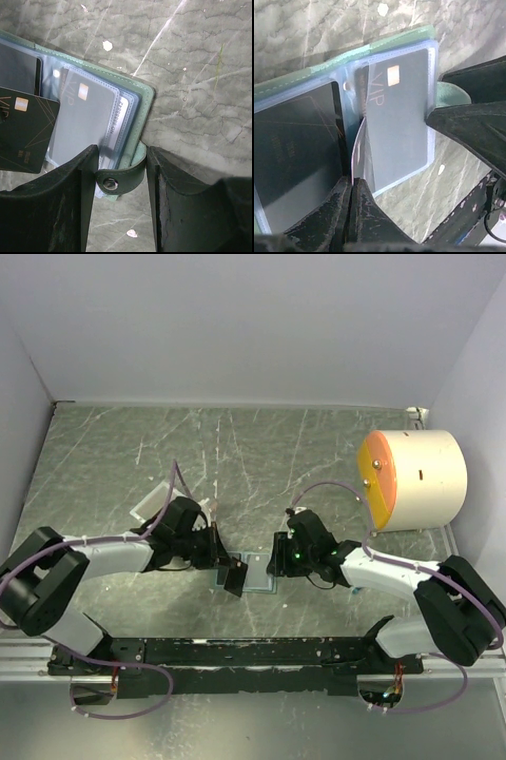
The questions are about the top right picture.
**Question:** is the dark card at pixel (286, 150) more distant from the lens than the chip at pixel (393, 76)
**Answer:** no

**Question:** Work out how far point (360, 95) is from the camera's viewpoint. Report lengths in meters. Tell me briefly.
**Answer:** The depth of point (360, 95) is 0.17 m.

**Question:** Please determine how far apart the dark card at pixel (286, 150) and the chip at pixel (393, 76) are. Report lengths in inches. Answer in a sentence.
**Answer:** The segment joining the dark card at pixel (286, 150) and the chip at pixel (393, 76) has a length of 3 in.

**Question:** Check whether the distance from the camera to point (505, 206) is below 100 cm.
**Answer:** yes

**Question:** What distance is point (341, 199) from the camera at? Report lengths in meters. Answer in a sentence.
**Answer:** Seen from the camera, point (341, 199) lies at a depth of 0.11 m.

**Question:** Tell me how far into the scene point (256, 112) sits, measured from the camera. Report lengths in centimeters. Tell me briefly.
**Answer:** The range from the camera to point (256, 112) is 13 cm.

